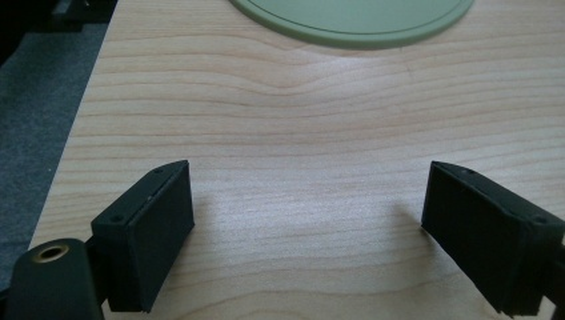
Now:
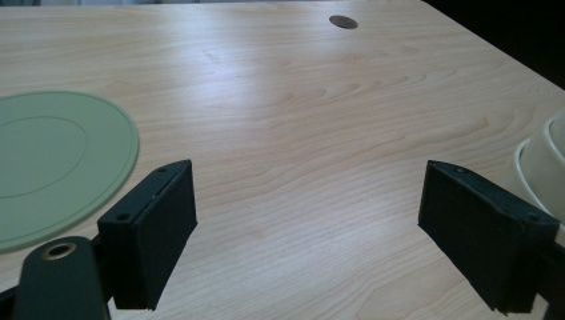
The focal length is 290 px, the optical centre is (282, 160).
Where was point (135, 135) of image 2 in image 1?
out of view
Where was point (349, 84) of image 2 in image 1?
out of view
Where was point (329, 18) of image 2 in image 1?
out of view
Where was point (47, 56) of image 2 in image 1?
out of view
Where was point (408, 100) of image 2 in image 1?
out of view
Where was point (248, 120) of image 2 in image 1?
out of view
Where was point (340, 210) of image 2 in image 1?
out of view
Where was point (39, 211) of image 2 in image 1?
[382, 13]
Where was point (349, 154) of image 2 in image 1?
out of view
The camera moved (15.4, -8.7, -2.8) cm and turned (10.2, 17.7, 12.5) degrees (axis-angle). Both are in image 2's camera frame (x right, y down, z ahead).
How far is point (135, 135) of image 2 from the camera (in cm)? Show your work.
Same point in image 1: out of view, so can't triangulate
Estimated depth ≈ 25.2 cm
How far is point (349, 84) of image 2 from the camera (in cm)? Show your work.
Same point in image 1: out of view, so can't triangulate
Estimated depth ≈ 36.1 cm
